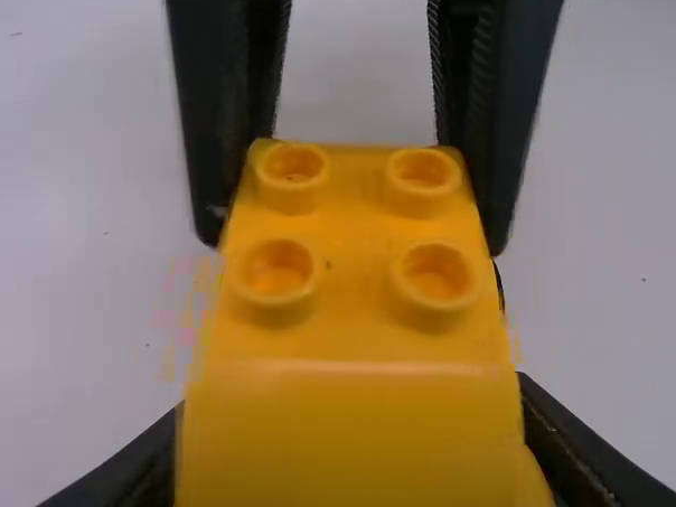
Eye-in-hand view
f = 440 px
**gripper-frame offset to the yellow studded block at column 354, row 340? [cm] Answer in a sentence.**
Travel 0.1 cm left, 4.5 cm up and 3.5 cm back.

